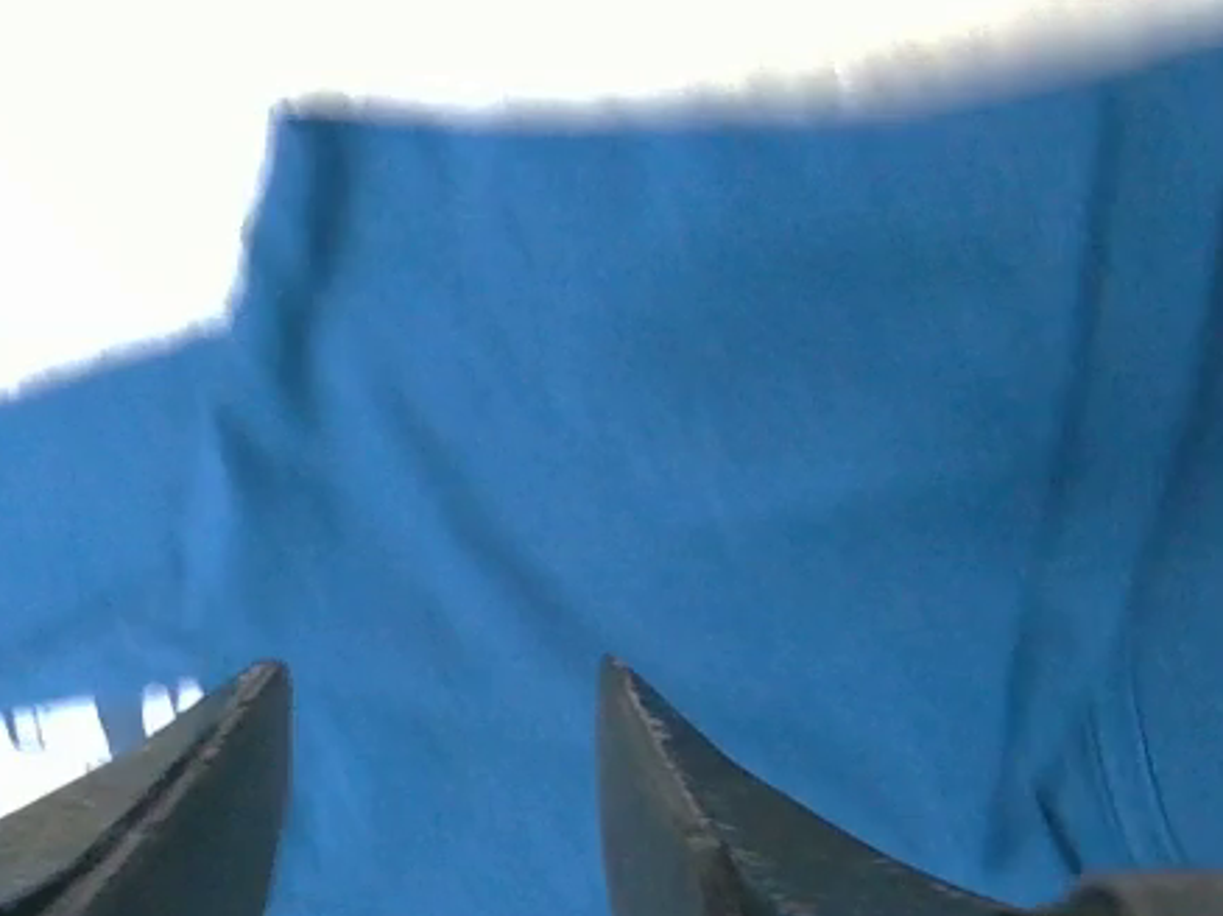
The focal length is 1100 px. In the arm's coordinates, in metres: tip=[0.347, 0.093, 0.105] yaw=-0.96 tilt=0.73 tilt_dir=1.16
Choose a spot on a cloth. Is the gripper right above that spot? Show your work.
Cloth: at (677, 423)
Going straight down, the gripper lands at: (644, 539)
Gap right in the image ≈ 0.007 m
Gap up in the image ≈ 0.026 m
Image right, in the arm's axes = (cos(yaw), sin(yaw)) = (cos(-0.96), sin(-0.96)) = (0.574, -0.819)
Image up, in the arm's axes = (-sin(yaw), cos(yaw)) = (0.819, 0.574)
Move = gap right * image right + gap up * image up = 0.007 * (0.574, -0.819) + 0.026 * (0.819, 0.574) = (0.025, 0.009) m
New position = tip + move = (0.347, 0.093) + (0.025, 0.009) = (0.372, 0.102) m
Distance to move = sqrt(0.025^2 + 0.009^2) = 0.027 m
Lined up (within 0.02 m)? 0.027 >= 0.02, so no
